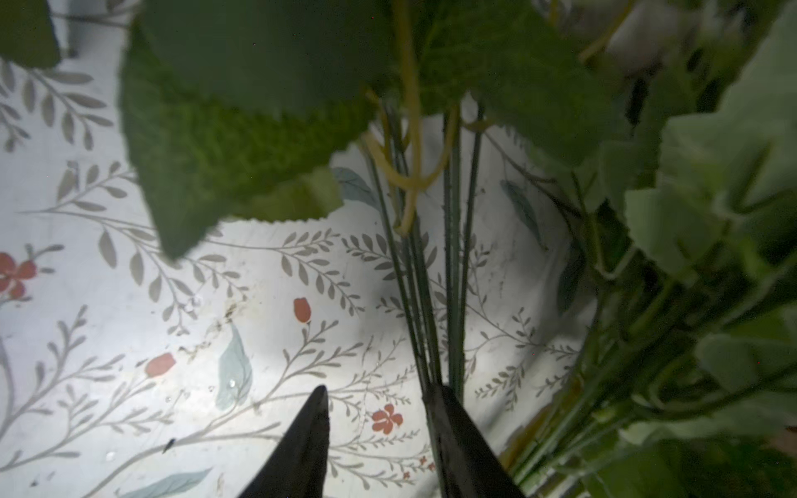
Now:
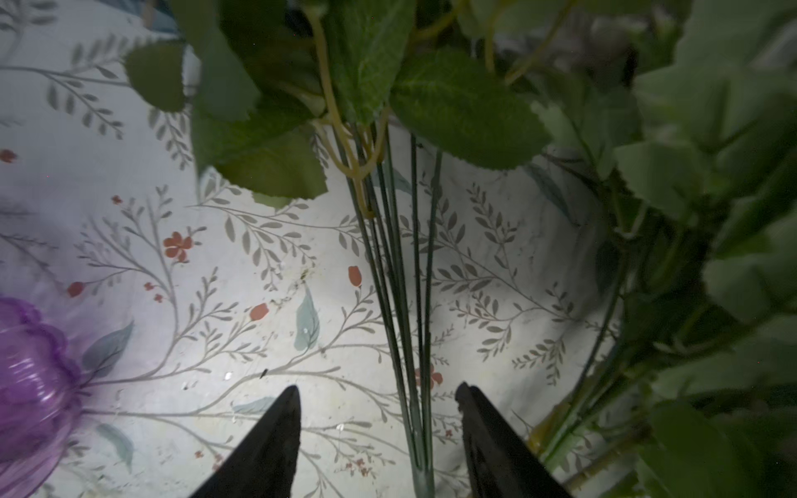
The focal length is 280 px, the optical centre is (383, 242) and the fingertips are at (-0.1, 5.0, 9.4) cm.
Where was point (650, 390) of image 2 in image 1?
[618, 436]
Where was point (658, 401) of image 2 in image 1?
[624, 446]
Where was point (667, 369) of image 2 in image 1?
[642, 422]
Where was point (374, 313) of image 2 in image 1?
[326, 354]
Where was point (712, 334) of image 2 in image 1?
[692, 392]
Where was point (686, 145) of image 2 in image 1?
[705, 202]
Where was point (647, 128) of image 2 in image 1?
[662, 175]
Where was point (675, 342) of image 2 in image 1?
[652, 396]
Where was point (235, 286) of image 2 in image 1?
[118, 332]
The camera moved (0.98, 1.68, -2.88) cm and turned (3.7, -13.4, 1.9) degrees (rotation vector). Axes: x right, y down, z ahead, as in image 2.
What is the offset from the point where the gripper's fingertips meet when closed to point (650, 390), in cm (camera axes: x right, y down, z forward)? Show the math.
In image 1: (618, 436)
Lens distortion: small
Without the rotation = (618, 436) rotated by (-3.7, 13.4, -1.9) degrees = (792, 517)
Disparity in x = 792 - 650 = 142 px
Pixels from centre = 792 - 383 = 409 px
Depth = (focal length * move right - pixels from centre * move ahead) / disparity = (280 * 0.98 - 409 * (-2.88)) / 142 = (274.4 - (-1177.92)) / 142 = 1452.32 / 142 = 10.2 cm
Right of the camera: about 9.8 cm
Down from the camera: about 5.1 cm
From the fingertips = (right, down, depth) - fingertips = (9.8, 5.1, 10.2) - (-0.1, 5.0, 9.4) = (9.9, 0.1, 0.8) cm
Between the fingers? no
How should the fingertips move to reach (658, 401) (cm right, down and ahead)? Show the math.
In image 1: (624, 446)
Lens distortion: small
Without the rotation = (624, 446) rotated by (-3.7, 13.4, -1.9) degrees = (804, 533)
Disparity in x = 804 - 658 = 146 px
Pixels from centre = 804 - 383 = 421 px
Depth = (focal length * move right - pixels from centre * move ahead) / disparity = (280 * 0.98 - 421 * (-2.88)) / 146 = (274.4 - (-1212.48)) / 146 = 1486.88 / 146 = 10.2 cm
Right of the camera: about 10.1 cm
Down from the camera: about 5.5 cm
From the fingertips = (right, down, depth) - fingertips = (10.1, 5.5, 10.2) - (-0.1, 5.0, 9.4) = (10.2, 0.5, 0.8) cm
Between the fingers? no
